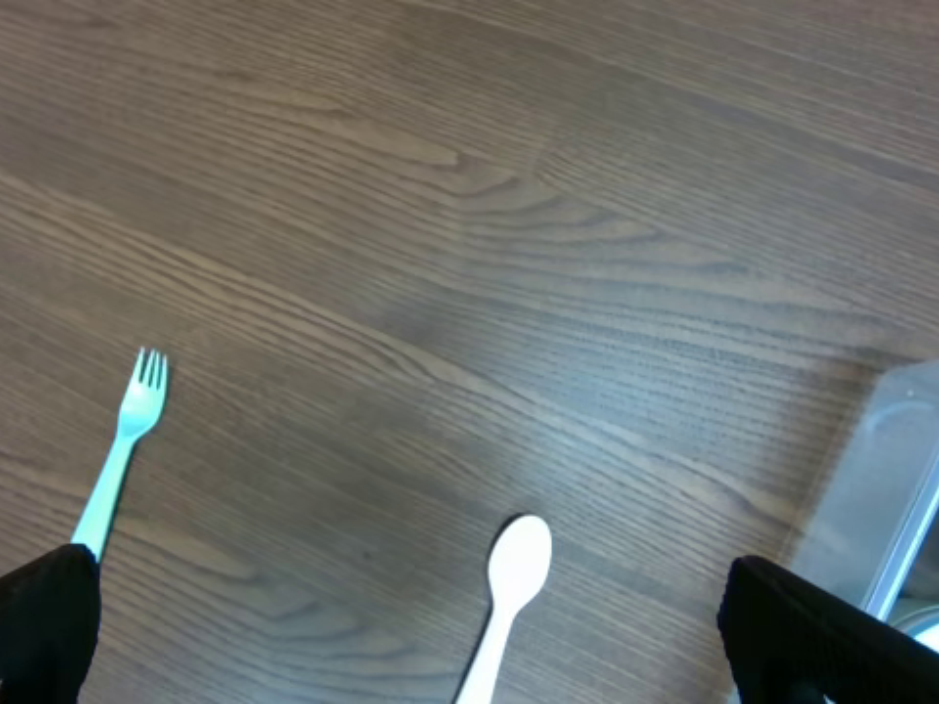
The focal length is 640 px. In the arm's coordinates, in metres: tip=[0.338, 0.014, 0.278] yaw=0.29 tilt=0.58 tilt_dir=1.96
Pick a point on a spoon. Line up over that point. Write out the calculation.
Spoon: at (521, 556)
Going straight down, the gripper lands at: (444, 468)
Offset right in the picture ≈ 0.045 m
Offset up in the picture ≈ -0.049 m
Picture right, in the arm's axes = (cos(yaw), sin(yaw)) = (cos(0.29), sin(0.29)) = (0.958, 0.286)
Picture up, in the arm's axes = (-sin(yaw), cos(yaw)) = (-0.286, 0.958)
Move = offset right · picture right + offset up · picture up = 0.045 · (0.958, 0.286) + (-0.049) · (-0.286, 0.958) = (0.057, -0.034) m
Target = tip + move = (0.338, 0.014) + (0.057, -0.034) = (0.395, -0.020) m
Distance to move = √(0.057² + (-0.034)²) = 0.066 m
Lined up already (within 0.02 m)? 0.066 ≥ 0.02, so no
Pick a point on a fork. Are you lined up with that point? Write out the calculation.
Fork: at (147, 384)
Going straight down, the gripper lands at: (444, 468)
Offset right in the picture ≈ -0.182 m
Offset up in the picture ≈ 0.048 m
Picture right, in the arm's axes = (cos(yaw), sin(yaw)) = (cos(0.29), sin(0.29)) = (0.958, 0.286)
Picture up, in the arm's axes = (-sin(yaw), cos(yaw)) = (-0.286, 0.958)
Move = offset right · picture right + offset up · picture up = -0.182 · (0.958, 0.286) + 0.048 · (-0.286, 0.958) = (-0.188, -0.006) m
Target = tip + move = (0.338, 0.014) + (-0.188, -0.006) = (0.150, 0.008) m
Distance to move = √((-0.188)² + (-0.006)²) = 0.188 m
Lined up (within 0.02 m)? 0.188 ≥ 0.02, so no
